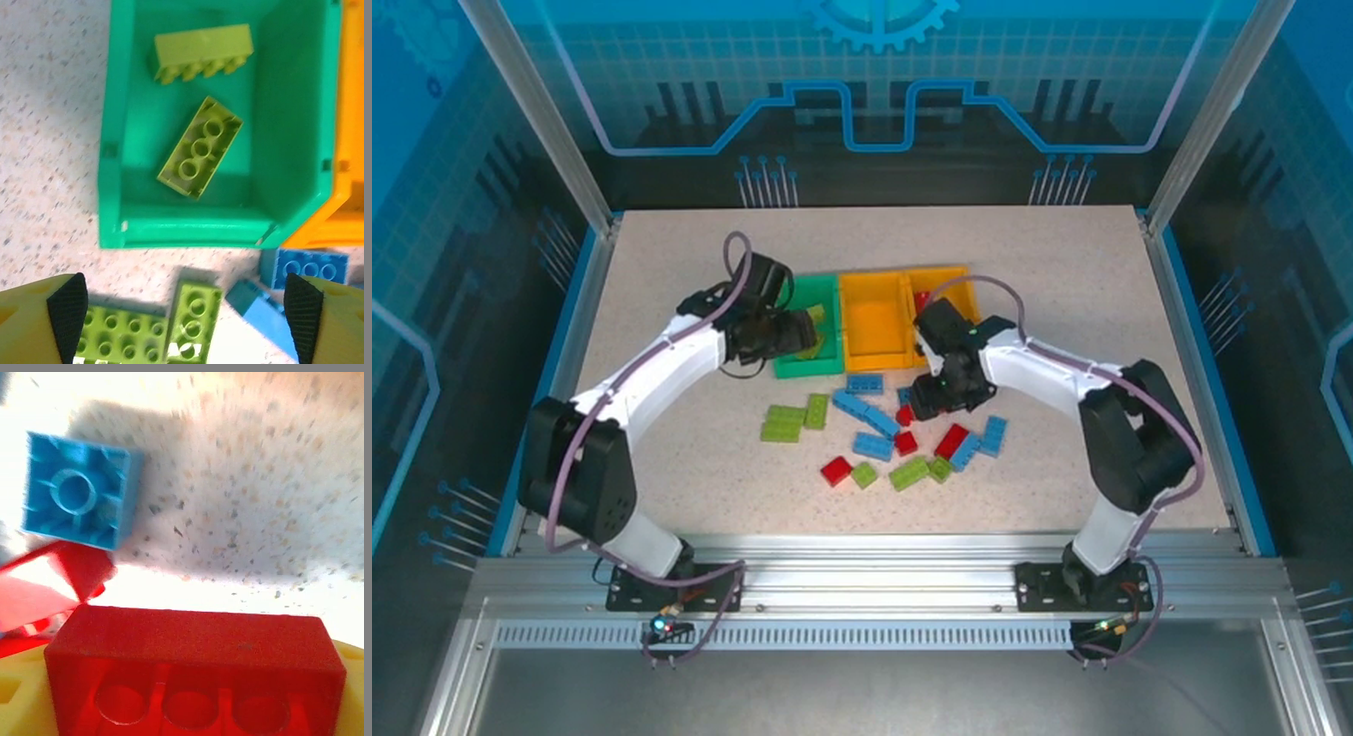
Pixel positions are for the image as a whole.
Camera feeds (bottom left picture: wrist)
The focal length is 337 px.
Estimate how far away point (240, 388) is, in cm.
11.2
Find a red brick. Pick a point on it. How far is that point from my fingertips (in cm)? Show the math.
Where the fingertips would meet: at (193, 658), depth ~ 9.3 cm
Red brick: at (195, 667), depth ~ 6.6 cm
Forward = object depth - fingertip depth = 6.6 - 9.3 = -2.7 cm
Right of the fingertips ~ 0.0 cm
Down from the fingertips ~ -0.8 cm
Distance = sqrt(forward**2 + right**2 + down**2) = sqrt((-2.7)**2 + 0.0**2 + (-0.8)**2) = 2.8 cm
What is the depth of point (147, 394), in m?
0.115
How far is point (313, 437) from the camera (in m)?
0.114
